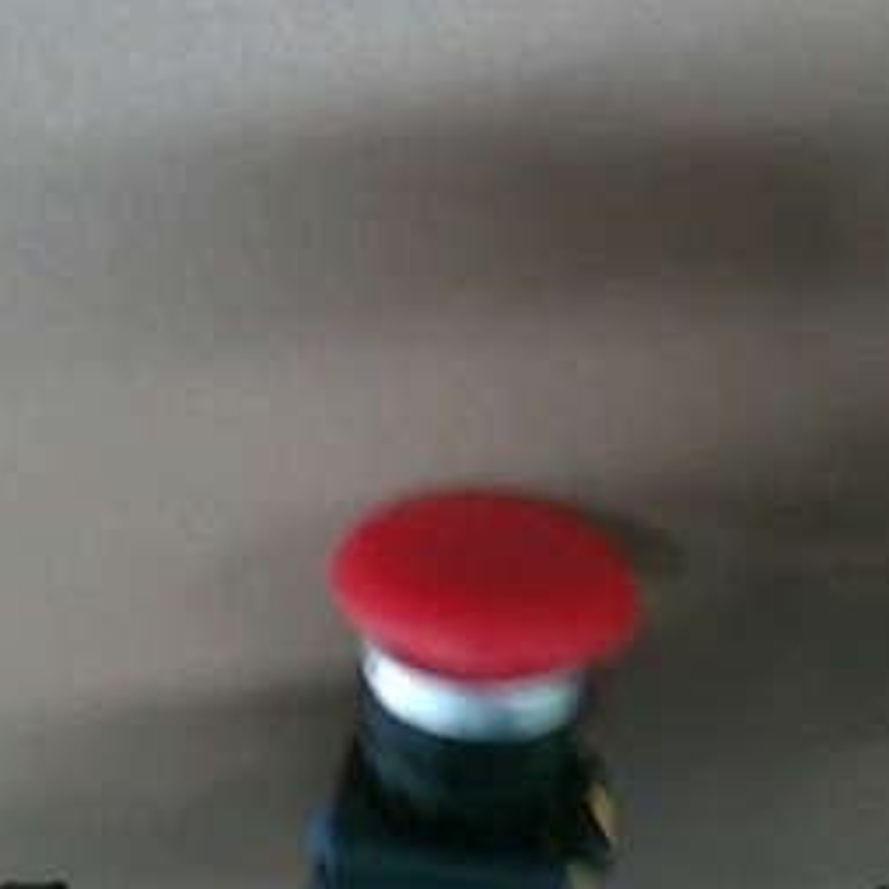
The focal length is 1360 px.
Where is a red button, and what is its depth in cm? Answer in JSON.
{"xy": [484, 589], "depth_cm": 16.9}
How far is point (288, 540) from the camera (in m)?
0.188
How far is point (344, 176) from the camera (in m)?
0.174
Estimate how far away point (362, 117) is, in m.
0.172
